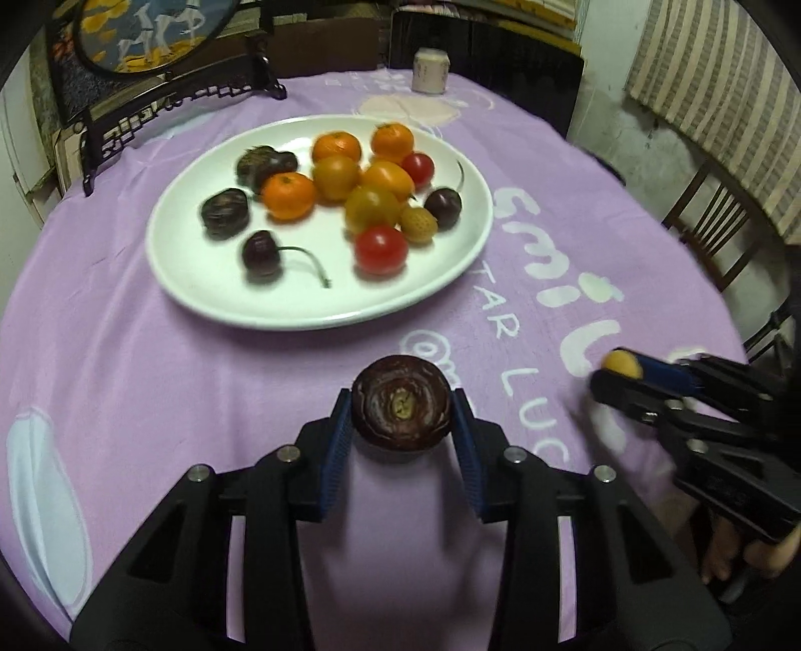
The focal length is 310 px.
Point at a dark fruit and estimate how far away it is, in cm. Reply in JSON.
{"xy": [401, 394], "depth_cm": 11.0}
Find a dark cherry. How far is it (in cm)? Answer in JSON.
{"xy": [443, 202], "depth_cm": 19.7}
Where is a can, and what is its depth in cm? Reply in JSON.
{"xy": [429, 77], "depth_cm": 42.9}
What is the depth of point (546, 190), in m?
0.282
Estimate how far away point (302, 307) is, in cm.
16.7
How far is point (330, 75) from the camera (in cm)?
51.5
